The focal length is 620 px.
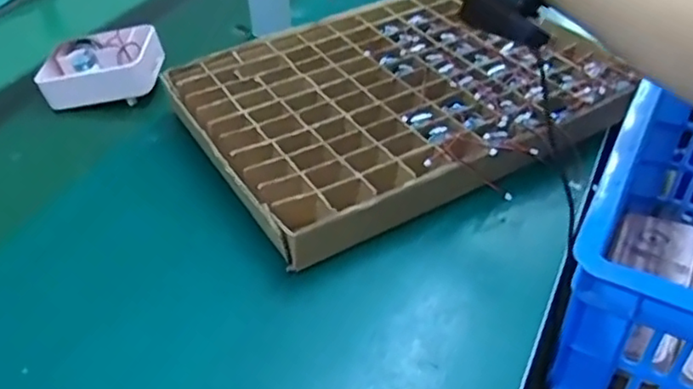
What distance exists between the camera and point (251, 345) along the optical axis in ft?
1.625

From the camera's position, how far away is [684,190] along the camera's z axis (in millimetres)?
845

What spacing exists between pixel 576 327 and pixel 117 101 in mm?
542

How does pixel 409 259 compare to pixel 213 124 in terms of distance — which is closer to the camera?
pixel 409 259

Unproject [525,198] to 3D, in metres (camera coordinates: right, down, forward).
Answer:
(0.157, 0.004, 0.555)

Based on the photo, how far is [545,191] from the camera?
55.7 cm

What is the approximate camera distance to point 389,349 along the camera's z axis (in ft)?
1.462

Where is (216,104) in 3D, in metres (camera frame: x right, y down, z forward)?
(-0.128, -0.089, 0.608)

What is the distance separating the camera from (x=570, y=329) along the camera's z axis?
1.539 feet

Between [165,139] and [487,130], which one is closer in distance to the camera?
[487,130]

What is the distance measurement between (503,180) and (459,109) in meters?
0.083

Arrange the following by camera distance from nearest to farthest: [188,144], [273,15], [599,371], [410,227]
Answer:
[599,371] < [410,227] < [188,144] < [273,15]

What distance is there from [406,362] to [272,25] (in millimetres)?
526

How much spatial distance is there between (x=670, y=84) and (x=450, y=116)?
19.9 cm

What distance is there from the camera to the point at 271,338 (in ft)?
1.615

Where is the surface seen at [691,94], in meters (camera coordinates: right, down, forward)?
(0.221, -0.064, 0.411)

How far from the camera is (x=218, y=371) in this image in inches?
19.48

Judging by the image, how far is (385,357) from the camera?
440 mm

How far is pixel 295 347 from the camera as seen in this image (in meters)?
0.478

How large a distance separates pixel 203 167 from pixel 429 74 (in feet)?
0.816

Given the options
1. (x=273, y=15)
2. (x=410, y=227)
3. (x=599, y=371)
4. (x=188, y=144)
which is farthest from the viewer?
(x=273, y=15)

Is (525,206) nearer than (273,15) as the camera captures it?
Yes

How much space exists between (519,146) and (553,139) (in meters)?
0.042
